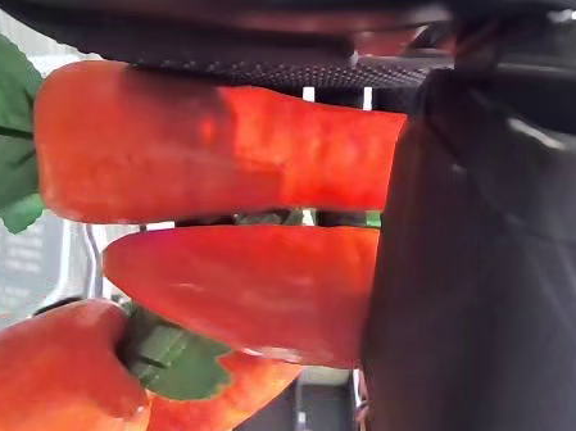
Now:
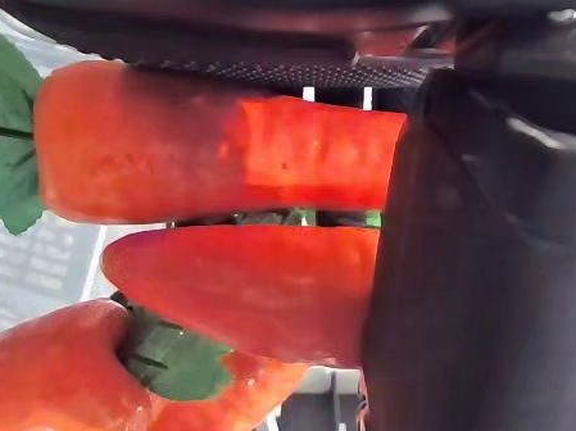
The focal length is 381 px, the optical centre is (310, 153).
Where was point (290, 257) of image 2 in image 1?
moved
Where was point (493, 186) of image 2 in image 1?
on the gripper
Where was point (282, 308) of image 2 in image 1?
moved
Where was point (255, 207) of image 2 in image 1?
moved
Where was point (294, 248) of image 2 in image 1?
moved
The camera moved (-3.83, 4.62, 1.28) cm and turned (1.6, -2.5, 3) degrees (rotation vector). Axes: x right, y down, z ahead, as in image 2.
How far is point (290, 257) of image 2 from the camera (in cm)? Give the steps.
In image 1: it moved, so can't triangulate
Depth by eye ≈ 8.4 cm
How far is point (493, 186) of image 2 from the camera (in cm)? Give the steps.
In image 1: it moves with the camera, so can't triangulate
Depth by eye ≈ 4.7 cm
